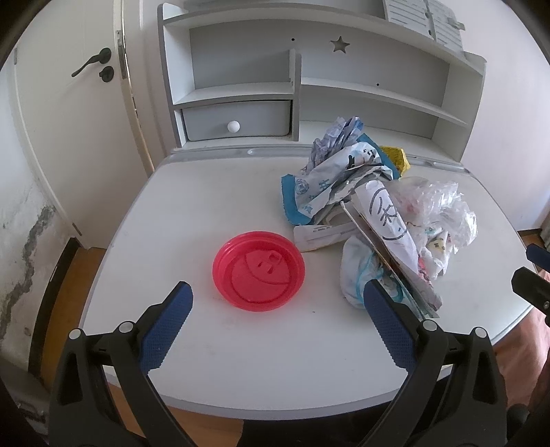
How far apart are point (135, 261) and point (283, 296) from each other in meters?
0.180

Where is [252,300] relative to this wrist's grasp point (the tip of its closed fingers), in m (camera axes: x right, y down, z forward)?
(-0.022, 0.037, 0.057)

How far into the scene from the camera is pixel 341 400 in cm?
12.1

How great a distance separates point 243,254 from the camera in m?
0.218

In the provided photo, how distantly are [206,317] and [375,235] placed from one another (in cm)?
17.5

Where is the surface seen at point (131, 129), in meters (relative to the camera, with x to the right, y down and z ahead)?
(-0.451, -0.295, 0.496)

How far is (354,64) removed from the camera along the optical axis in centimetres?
39.4

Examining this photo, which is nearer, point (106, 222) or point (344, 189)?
point (344, 189)

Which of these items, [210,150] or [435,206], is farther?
[210,150]

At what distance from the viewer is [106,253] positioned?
0.706ft

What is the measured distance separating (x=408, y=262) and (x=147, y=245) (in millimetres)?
294

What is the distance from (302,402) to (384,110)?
65.1cm

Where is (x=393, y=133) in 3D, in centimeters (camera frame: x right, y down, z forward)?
(33.8, -25.8, 49.9)

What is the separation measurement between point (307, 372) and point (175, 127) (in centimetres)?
47.0

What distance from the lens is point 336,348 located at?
154 millimetres

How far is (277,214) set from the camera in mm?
268

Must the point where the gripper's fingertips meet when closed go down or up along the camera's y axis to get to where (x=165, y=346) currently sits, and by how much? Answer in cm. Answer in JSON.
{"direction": "down", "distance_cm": 1.7}

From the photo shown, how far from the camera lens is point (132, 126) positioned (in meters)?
0.490

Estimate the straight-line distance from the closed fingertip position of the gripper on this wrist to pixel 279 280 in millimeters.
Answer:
73

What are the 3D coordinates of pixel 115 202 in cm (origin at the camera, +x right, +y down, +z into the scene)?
(-69.0, -9.0, 70.9)

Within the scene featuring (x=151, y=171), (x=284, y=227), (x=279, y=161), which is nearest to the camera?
(x=284, y=227)

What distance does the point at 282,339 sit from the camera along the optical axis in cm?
16.2

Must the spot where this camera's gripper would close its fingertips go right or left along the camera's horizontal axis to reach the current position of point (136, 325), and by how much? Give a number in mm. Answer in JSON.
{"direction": "left", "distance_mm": 56}

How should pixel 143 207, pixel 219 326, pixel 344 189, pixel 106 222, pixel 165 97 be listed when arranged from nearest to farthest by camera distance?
pixel 219 326, pixel 344 189, pixel 143 207, pixel 165 97, pixel 106 222

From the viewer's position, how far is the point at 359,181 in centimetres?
22.2

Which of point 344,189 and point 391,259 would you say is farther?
point 344,189

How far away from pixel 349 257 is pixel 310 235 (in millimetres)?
53
